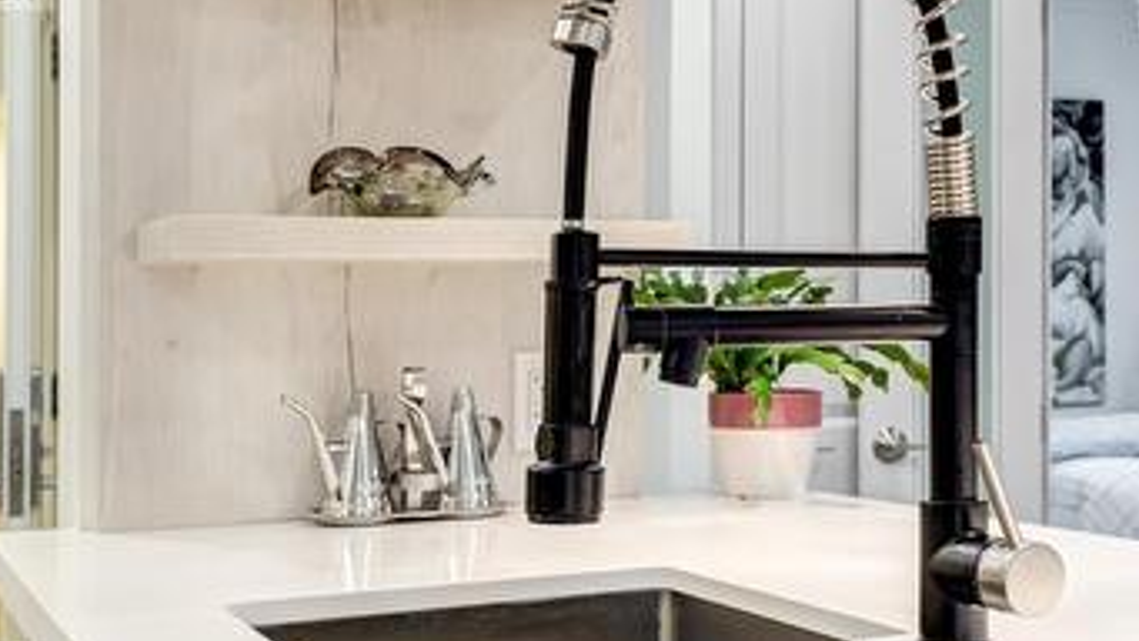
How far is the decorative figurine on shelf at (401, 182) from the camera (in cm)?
204.3
